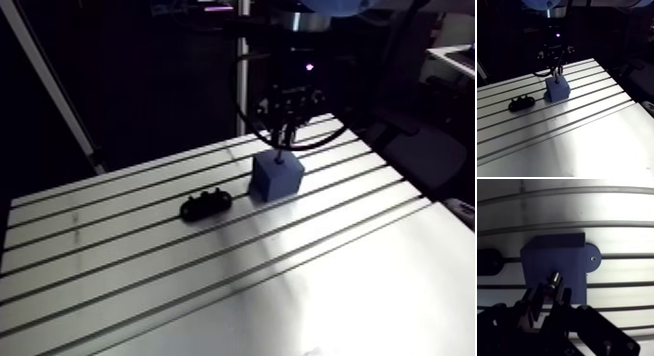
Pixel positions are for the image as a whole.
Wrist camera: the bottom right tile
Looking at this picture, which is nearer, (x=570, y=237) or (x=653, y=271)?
(x=570, y=237)

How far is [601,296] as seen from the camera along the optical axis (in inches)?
11.69

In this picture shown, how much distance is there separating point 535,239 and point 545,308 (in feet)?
0.423

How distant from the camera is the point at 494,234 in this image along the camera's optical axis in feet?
0.896

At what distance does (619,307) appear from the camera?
31.0cm

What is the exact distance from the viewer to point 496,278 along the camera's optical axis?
0.306 meters

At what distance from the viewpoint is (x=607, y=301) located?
0.982ft

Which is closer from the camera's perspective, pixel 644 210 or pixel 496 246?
pixel 644 210

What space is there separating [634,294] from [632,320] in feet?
0.197

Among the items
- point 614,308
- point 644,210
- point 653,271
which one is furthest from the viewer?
point 614,308

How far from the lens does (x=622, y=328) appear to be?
0.327 metres

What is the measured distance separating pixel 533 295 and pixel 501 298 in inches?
7.73

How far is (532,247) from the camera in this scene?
209 mm

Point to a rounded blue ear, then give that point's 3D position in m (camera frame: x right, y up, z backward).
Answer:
(592, 258), at (0.039, 0.013, -0.261)

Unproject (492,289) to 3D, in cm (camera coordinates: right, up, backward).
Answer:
(-13.8, -4.0, -31.8)

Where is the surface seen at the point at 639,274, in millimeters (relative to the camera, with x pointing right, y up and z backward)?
(119, -11, -273)

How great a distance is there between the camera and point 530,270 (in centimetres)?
21.2
